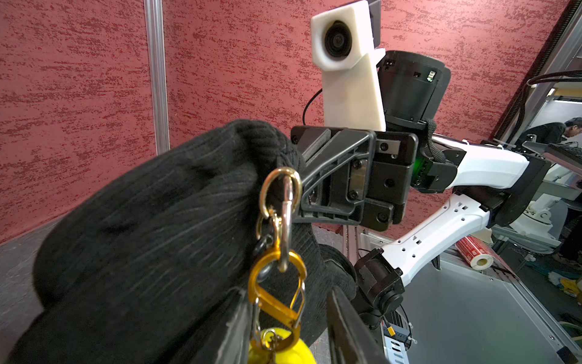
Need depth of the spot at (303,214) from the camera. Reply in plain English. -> The depth at the spot at (303,214) is 12 cm.
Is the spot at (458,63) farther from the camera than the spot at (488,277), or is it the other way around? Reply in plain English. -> Of the pair the spot at (458,63) and the spot at (488,277), the one farther out is the spot at (488,277).
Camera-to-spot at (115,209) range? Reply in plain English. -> From the viewpoint of this photo, the spot at (115,209) is 7 cm away.
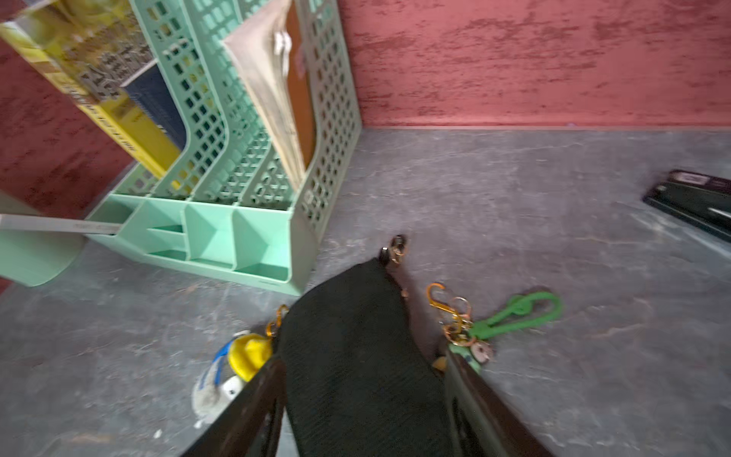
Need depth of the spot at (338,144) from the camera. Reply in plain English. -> The depth at the spot at (338,144) is 41 cm.
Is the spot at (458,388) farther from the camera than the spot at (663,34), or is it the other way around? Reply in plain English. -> Of the pair the spot at (458,388) and the spot at (663,34), the one farther out is the spot at (663,34).
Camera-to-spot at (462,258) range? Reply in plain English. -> From the viewpoint of this photo, the spot at (462,258) is 32 cm away.
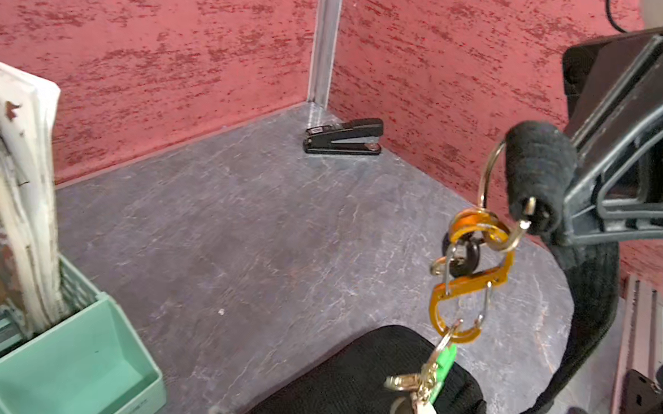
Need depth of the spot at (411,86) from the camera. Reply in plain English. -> The depth at the spot at (411,86) is 75 cm.
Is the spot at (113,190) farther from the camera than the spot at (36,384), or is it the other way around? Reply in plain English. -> Of the pair the spot at (113,190) and the spot at (36,384), the one farther out is the spot at (113,190).
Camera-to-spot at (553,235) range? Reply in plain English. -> From the viewpoint of this photo, the spot at (553,235) is 10 cm away.
